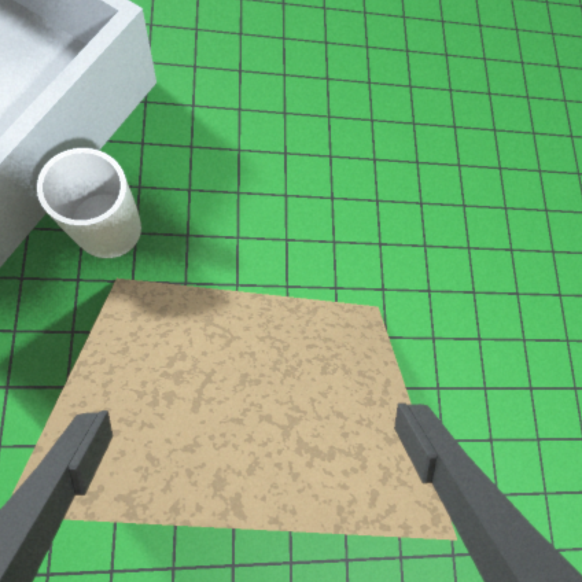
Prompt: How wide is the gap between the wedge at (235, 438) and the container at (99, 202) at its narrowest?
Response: 11 millimeters

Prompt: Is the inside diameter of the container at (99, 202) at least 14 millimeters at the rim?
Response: yes

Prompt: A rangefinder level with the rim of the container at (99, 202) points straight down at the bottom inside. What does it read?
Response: 32 millimeters

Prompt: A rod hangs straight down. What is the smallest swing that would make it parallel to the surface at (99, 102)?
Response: 0°

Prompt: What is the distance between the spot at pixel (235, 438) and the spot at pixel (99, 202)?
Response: 132 millimeters

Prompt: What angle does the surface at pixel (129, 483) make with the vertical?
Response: 53°

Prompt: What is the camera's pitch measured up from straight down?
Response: 19°

